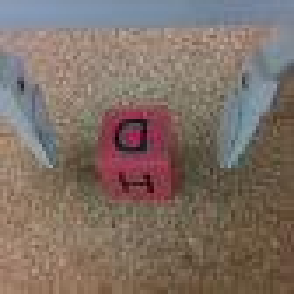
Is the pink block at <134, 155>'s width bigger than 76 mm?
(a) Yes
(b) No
b
